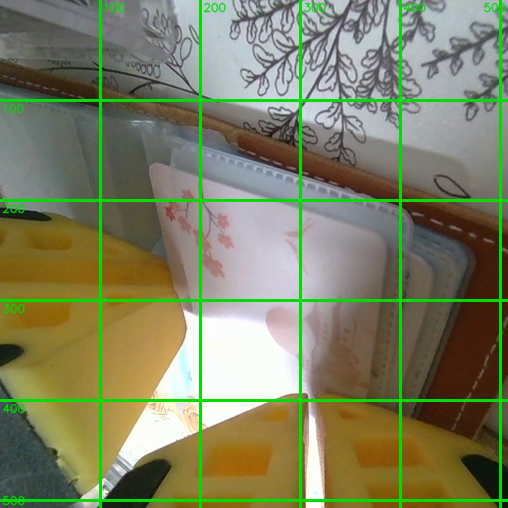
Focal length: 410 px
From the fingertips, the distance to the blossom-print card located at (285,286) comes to 32 mm.
